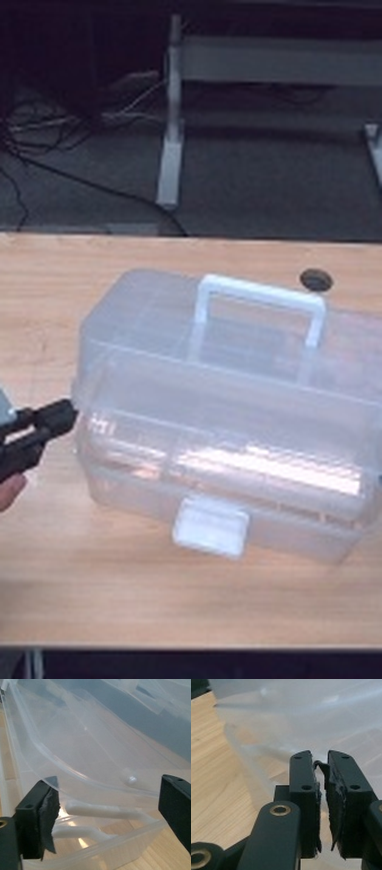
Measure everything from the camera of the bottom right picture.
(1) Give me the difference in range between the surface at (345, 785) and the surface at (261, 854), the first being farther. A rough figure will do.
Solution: approximately 3 centimetres
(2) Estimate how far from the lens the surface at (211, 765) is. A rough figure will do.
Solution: approximately 35 centimetres
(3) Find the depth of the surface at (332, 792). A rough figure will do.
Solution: approximately 10 centimetres
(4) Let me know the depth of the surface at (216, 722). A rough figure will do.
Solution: approximately 43 centimetres
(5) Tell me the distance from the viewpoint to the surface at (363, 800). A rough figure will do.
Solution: approximately 9 centimetres
